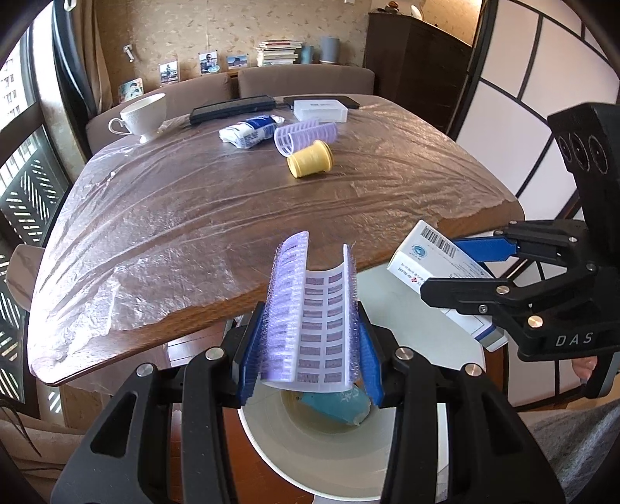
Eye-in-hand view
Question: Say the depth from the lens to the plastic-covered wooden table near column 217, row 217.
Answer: about 20 centimeters

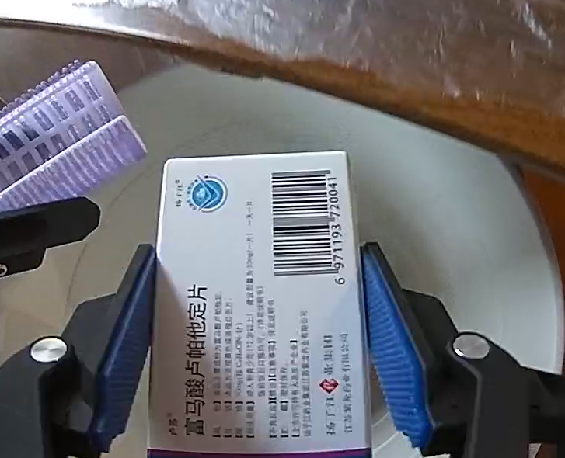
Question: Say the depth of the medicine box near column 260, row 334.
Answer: about 11 centimeters

